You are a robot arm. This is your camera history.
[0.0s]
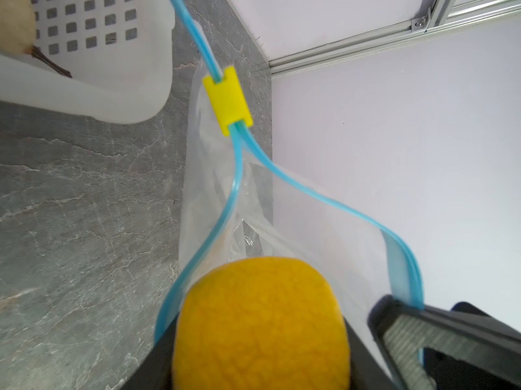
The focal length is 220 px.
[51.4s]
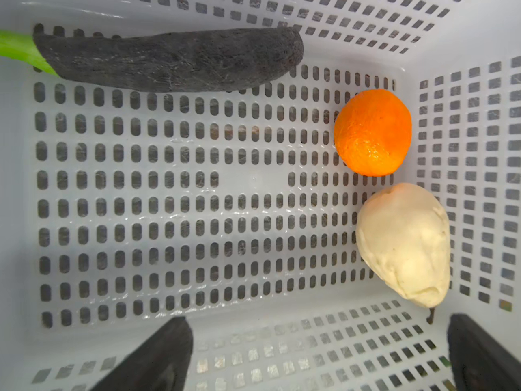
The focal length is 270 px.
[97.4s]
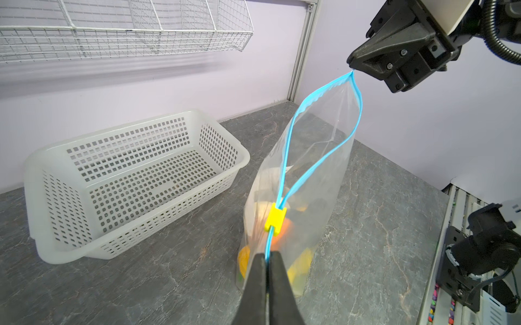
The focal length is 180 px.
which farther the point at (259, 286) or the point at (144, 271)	The point at (144, 271).
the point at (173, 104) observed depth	57.7 centimeters.
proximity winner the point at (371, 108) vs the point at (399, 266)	The point at (399, 266).
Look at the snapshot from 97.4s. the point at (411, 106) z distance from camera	63.5 centimeters.
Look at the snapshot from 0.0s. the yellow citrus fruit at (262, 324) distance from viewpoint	6.1 centimeters.
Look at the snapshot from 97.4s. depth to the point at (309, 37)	80.0 centimeters.
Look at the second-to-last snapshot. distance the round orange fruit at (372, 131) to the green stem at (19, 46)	20.0 centimeters.
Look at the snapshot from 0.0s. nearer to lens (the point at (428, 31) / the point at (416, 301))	The point at (416, 301).
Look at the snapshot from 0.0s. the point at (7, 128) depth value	13.8 centimeters.
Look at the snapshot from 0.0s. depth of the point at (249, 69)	48.5 centimeters.
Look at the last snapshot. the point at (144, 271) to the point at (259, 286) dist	35.9 centimeters.
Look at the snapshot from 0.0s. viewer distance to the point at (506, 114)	48.3 centimeters.
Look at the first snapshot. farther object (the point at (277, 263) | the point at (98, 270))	The point at (98, 270).
